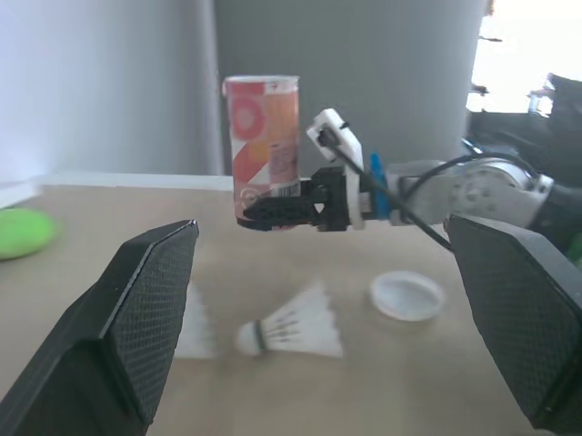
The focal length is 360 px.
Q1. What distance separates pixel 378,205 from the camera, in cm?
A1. Roughly 33.0cm from the viewpoint.

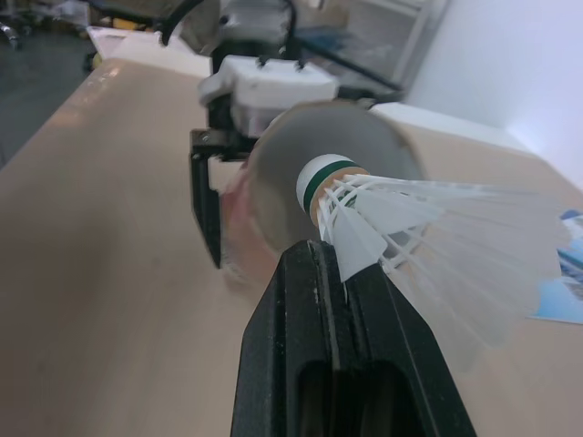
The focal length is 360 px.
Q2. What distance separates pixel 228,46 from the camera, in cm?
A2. Roughly 21.5cm from the viewpoint.

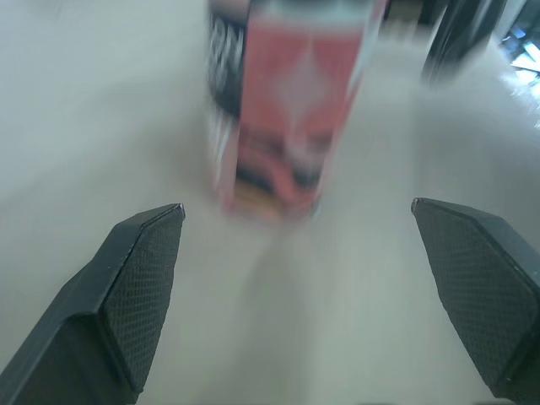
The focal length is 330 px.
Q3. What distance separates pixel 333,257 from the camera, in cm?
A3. Roughly 15.5cm from the viewpoint.

